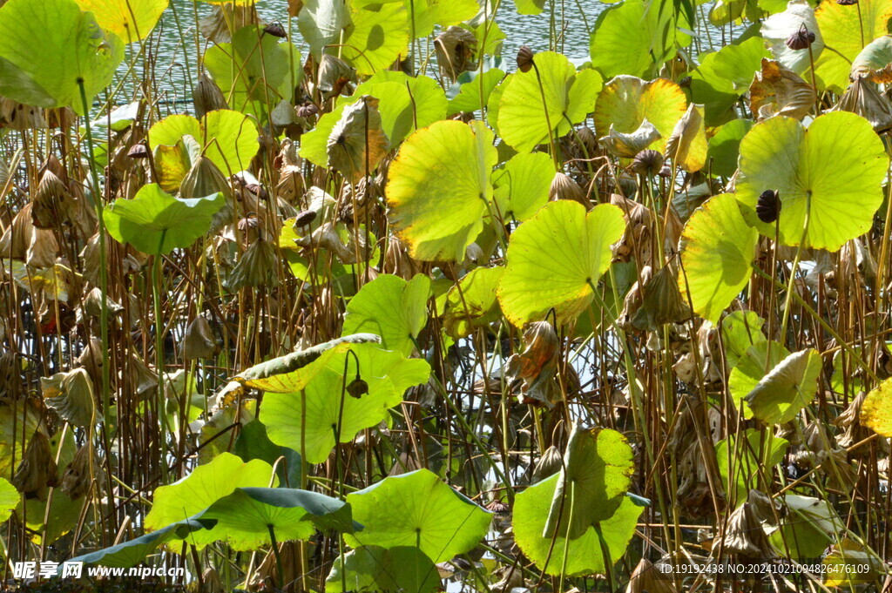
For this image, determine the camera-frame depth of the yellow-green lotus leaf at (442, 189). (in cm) 359 centimetres.
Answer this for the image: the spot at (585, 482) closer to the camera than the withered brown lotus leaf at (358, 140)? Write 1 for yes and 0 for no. 1
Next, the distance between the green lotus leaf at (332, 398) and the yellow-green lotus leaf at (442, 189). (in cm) 61 centimetres.
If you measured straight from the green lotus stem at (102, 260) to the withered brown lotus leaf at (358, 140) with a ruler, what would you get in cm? 76 centimetres.
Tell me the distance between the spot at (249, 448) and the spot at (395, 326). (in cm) 52 centimetres.
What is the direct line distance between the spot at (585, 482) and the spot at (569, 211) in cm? 64 centimetres.
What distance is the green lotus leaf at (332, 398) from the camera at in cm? 344 centimetres.
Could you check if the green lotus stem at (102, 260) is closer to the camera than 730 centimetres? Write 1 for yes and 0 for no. 1
